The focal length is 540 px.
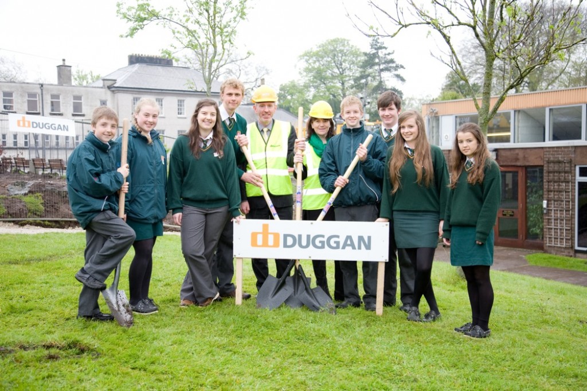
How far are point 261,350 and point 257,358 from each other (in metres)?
0.17

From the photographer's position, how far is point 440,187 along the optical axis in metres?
5.12

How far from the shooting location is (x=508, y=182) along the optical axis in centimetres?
1948

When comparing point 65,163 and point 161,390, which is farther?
point 65,163

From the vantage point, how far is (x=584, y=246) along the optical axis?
17.6 m

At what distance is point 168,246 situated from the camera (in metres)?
10.3

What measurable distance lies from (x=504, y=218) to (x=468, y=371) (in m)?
16.9

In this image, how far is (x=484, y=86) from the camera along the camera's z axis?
347 inches

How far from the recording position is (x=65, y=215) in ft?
42.4

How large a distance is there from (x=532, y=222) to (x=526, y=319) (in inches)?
579

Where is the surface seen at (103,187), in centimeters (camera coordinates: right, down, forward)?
(-162, -7, 457)

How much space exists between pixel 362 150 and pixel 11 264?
16.8 feet

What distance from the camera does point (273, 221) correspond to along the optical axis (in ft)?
17.4

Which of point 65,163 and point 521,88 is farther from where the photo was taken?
point 521,88

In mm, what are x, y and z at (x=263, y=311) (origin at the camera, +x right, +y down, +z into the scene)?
(-280, 1100, 5094)

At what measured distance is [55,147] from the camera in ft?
63.9

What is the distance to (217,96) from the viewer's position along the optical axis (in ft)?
140

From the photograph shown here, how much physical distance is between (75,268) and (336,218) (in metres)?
3.76

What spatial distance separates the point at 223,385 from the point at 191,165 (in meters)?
2.41

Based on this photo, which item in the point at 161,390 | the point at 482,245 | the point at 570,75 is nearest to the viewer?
the point at 161,390

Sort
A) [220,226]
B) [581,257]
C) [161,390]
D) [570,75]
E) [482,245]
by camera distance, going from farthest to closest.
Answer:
[570,75], [581,257], [220,226], [482,245], [161,390]

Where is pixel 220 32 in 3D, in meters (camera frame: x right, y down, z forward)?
(-2.33, -5.25, 17.30)

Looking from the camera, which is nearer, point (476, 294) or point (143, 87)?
point (476, 294)
